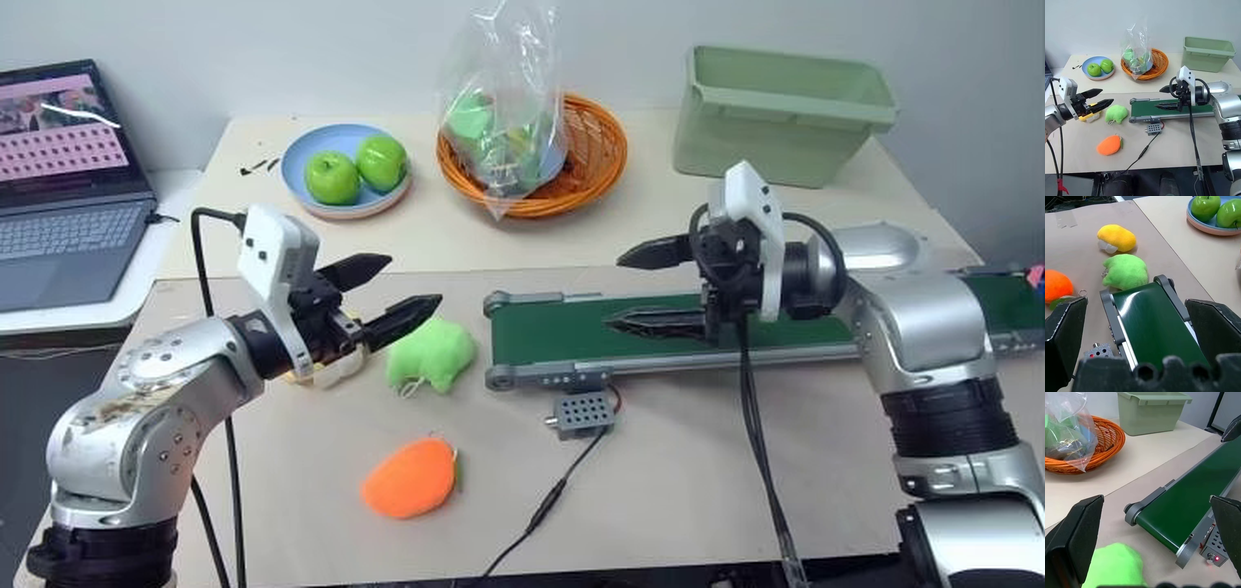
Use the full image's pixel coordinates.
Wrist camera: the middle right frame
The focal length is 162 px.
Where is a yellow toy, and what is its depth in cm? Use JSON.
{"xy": [1116, 238], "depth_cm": 38.2}
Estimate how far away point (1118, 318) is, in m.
0.239
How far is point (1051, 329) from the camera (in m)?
0.061
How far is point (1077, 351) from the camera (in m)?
0.079
